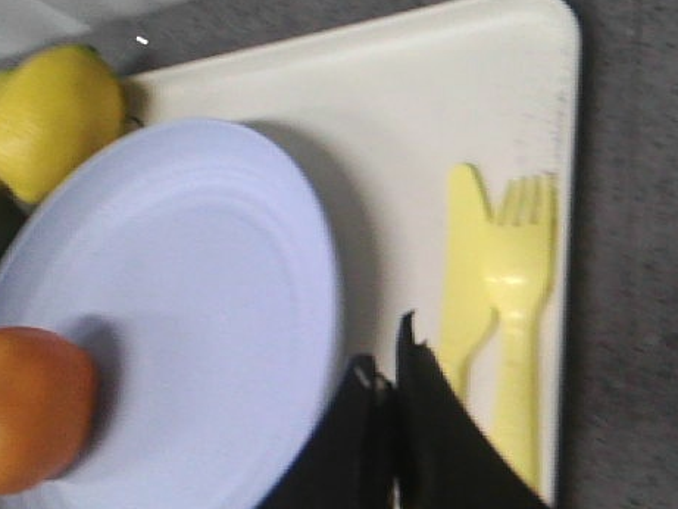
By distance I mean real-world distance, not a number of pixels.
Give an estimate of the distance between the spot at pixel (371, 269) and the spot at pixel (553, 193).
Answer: 0.079 metres
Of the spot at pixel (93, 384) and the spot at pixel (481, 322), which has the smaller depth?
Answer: The spot at pixel (481, 322)
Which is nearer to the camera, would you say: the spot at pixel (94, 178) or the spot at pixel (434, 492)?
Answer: The spot at pixel (434, 492)
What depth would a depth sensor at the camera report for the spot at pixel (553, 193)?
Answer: 0.257 metres
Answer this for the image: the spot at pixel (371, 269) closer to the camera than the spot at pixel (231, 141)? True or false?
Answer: True
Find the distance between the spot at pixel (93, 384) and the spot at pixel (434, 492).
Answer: 0.298 metres
